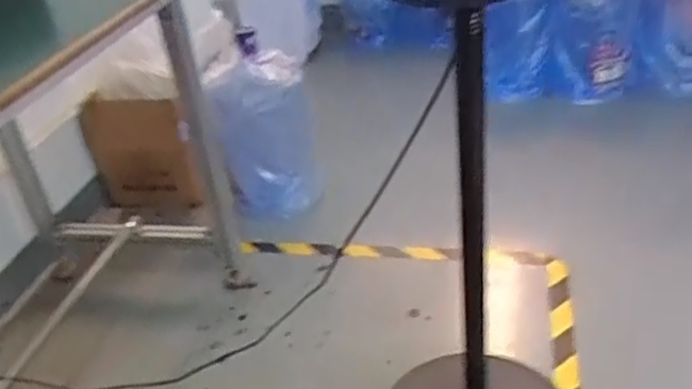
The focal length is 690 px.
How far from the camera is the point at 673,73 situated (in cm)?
223.2

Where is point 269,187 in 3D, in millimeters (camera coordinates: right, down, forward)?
(-199, -18, 1795)

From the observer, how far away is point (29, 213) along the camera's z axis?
163.2cm

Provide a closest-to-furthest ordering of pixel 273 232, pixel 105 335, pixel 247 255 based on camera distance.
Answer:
pixel 105 335 < pixel 247 255 < pixel 273 232

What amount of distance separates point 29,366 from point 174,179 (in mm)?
619

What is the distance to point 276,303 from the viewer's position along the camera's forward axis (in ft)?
5.270

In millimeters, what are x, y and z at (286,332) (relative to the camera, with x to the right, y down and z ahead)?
(-128, 300, 1491)

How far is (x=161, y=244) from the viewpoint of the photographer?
160.5cm

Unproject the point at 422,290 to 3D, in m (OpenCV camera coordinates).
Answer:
(0.173, 0.219, 1.560)

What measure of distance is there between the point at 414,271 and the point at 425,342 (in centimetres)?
18.6

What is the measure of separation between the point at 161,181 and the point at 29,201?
0.360 meters

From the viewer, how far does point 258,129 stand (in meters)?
1.664

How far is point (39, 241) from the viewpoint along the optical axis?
1697 millimetres

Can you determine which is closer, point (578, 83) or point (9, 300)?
point (9, 300)

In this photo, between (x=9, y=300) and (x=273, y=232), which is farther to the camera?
(x=273, y=232)

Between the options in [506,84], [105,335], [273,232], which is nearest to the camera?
[105,335]

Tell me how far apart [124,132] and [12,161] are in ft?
1.055

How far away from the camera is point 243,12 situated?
2470mm

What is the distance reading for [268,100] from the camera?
5.254 ft

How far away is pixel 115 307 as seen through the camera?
156.3cm

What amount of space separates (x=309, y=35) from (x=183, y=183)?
2.843ft

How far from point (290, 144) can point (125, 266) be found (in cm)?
48.8
